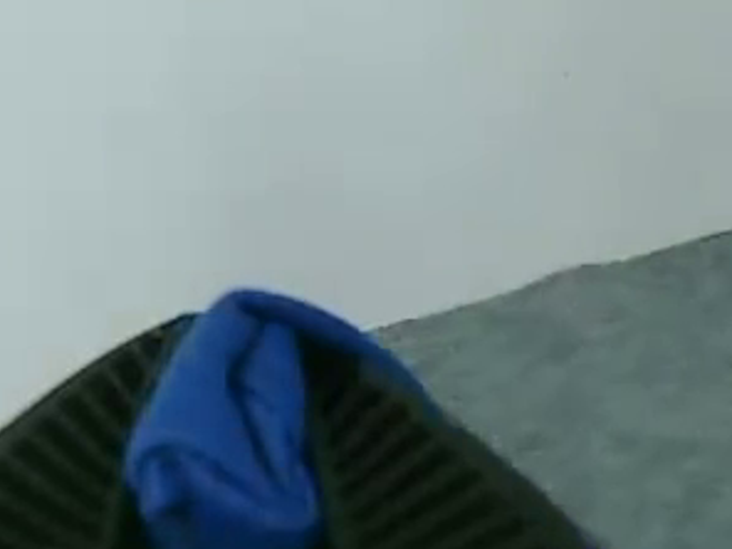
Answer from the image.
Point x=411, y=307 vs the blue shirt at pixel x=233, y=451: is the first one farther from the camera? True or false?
True

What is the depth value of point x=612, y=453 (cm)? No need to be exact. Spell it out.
Fifty-two centimetres

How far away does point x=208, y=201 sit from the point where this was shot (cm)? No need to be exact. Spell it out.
Fifty-one centimetres

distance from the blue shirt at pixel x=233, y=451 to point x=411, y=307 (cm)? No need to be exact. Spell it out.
Forty-eight centimetres

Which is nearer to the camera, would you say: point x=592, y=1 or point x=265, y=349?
Point x=265, y=349

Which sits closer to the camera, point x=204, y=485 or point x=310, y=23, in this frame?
Point x=204, y=485

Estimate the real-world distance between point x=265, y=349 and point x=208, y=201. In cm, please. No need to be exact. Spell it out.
Thirty-nine centimetres

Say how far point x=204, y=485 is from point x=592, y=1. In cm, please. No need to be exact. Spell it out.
Forty-six centimetres

